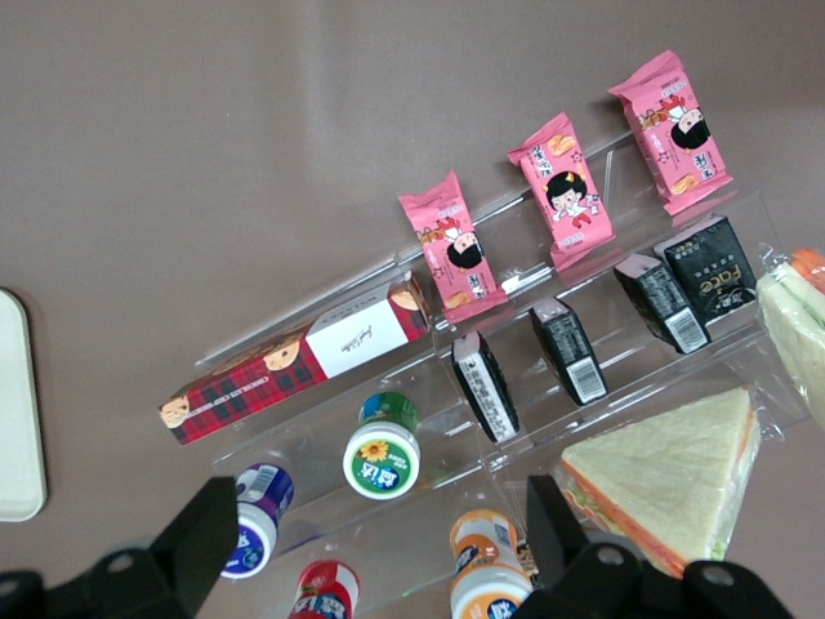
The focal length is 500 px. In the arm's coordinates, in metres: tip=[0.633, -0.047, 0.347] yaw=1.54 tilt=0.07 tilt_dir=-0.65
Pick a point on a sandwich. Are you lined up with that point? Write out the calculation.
Sandwich: pixel (660, 480)
Going straight down, the gripper lands at: (420, 319)
Offset right in the image ≈ 0.154 m
Offset up in the image ≈ -0.086 m
Image right, in the arm's axes = (cos(yaw), sin(yaw)) = (cos(1.54), sin(1.54)) = (0.031, 1.000)
Image up, in the arm's axes = (-sin(yaw), cos(yaw)) = (-1.000, 0.031)
Move = offset right × image right + offset up × image up = 0.154 × (0.031, 1.000) + (-0.086) × (-1.000, 0.031) = (0.091, 0.151) m
Target = tip + move = (0.633, -0.047) + (0.091, 0.151) = (0.724, 0.104) m
Length of the move = √(0.091² + 0.151²) = 0.176 m
Lined up (within 0.02 m)? 0.176 ≥ 0.02, so no
